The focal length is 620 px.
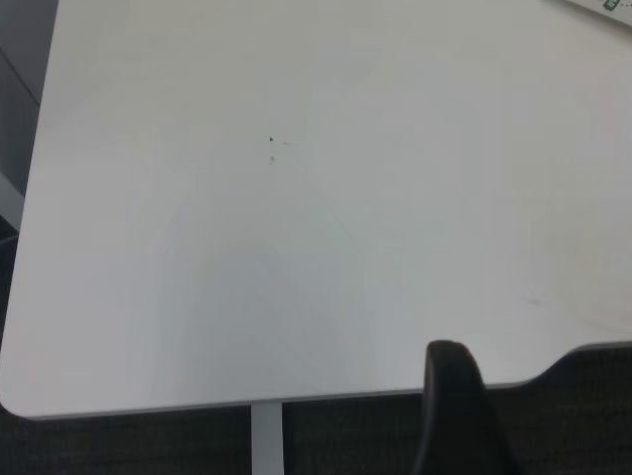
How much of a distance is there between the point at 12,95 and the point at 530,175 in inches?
21.60

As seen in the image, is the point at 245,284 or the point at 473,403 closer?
the point at 473,403

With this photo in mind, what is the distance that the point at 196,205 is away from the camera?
21.54 inches

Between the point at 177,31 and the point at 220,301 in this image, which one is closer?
the point at 220,301

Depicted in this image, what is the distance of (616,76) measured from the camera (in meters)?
0.58

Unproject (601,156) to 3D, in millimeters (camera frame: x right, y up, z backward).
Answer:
(249, 71, -542)

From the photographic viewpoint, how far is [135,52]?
630mm

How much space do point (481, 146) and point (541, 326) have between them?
171 millimetres

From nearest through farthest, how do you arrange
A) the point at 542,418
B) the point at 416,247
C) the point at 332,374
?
the point at 332,374 < the point at 416,247 < the point at 542,418

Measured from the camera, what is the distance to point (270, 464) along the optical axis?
1.19m

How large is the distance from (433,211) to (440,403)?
442 millimetres

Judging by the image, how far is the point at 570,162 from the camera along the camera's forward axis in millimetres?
541

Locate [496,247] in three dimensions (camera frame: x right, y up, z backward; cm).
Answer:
(14.9, -0.8, -51.0)

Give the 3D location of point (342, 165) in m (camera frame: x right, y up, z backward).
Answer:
(0.024, 0.065, -0.555)

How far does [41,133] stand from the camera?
0.59 meters

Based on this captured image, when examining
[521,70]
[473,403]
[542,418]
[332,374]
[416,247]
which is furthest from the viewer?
[542,418]

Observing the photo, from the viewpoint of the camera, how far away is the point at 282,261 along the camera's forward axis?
517mm

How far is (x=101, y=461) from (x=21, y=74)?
2.601ft

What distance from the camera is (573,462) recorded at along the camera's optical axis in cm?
116.4

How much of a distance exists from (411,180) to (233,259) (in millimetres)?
171

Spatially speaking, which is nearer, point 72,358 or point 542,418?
point 72,358

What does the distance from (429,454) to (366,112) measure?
519mm

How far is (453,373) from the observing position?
0.350 ft
